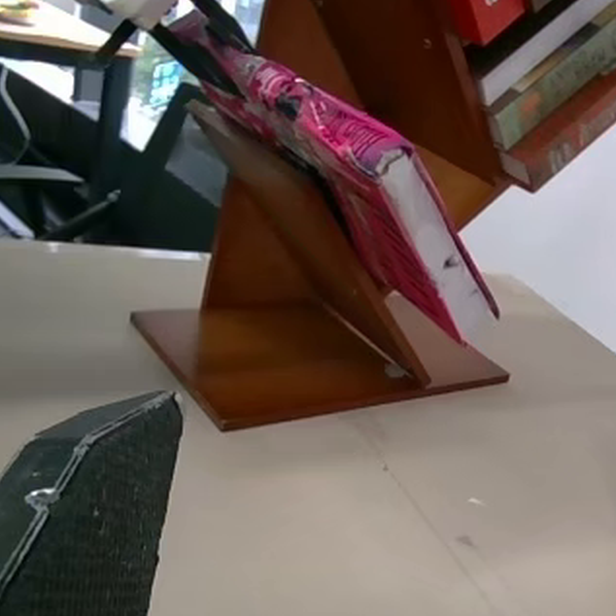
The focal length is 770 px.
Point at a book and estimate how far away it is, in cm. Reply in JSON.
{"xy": [348, 154], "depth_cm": 36.1}
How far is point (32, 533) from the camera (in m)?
0.065
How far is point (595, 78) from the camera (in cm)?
52.2
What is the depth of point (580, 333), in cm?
81.2
